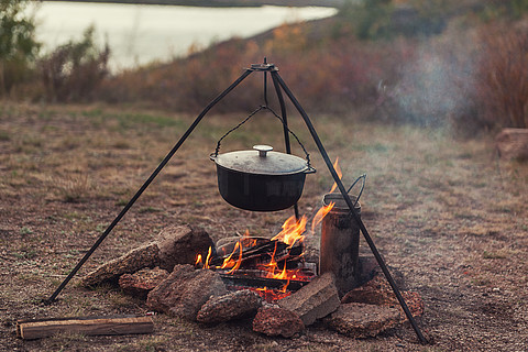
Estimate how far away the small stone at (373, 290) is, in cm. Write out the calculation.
Edge pixels: (341, 299), (398, 303)
Real size: about 38.5 cm
Size in pixels = sqrt((398 - 341)^2 + (303 - 299)^2) = 57 px
Focal length: about 560 px
Distance from the camera = focal length * real size / size in pixels = 560 * 38.5 / 57 = 378.2 cm
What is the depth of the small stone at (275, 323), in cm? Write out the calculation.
Edge pixels: (254, 315), (303, 330)
Real size: about 30.0 cm
Size in pixels = sqrt((303 - 254)^2 + (330 - 315)^2) = 51 px
Distance from the camera = focal length * real size / size in pixels = 560 * 30.0 / 51 = 329.4 cm
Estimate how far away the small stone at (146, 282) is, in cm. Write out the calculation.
Edge pixels: (119, 287), (168, 274)
Real size: about 34.8 cm
Size in pixels = sqrt((168 - 119)^2 + (287 - 274)^2) = 51 px
Distance from the camera = focal length * real size / size in pixels = 560 * 34.8 / 51 = 382.1 cm
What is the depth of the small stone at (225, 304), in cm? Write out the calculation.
Edge pixels: (196, 315), (261, 299)
Real size: about 39.8 cm
Size in pixels = sqrt((261 - 196)^2 + (315 - 299)^2) = 67 px
Distance from the camera = focal length * real size / size in pixels = 560 * 39.8 / 67 = 332.7 cm
